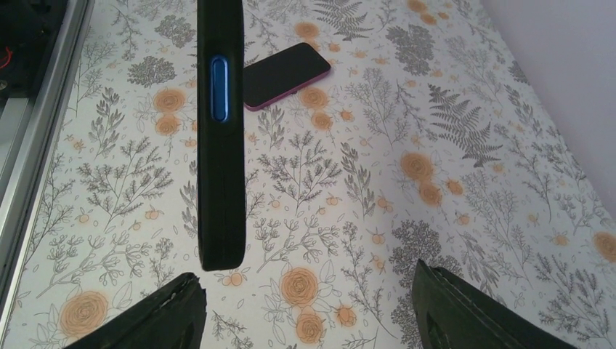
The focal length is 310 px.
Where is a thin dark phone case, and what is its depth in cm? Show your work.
Location: (221, 192)
Endpoints: (198, 135), (243, 135)
Size in the image = 243 - 198 = 45 px
Physical size ~ 1.2 cm
Depth = focal length * physical size / size in the image = 310 * 1.2 / 45 = 8.3 cm
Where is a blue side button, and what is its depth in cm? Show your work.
Location: (219, 67)
Endpoints: (218, 56), (220, 121)
Size in the image = sqrt((220 - 218)**2 + (121 - 56)**2) = 65 px
Physical size ~ 1.9 cm
Depth = focal length * physical size / size in the image = 310 * 1.9 / 65 = 9.1 cm
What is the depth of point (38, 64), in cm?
39.7
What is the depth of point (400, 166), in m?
0.415
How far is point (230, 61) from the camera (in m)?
0.088
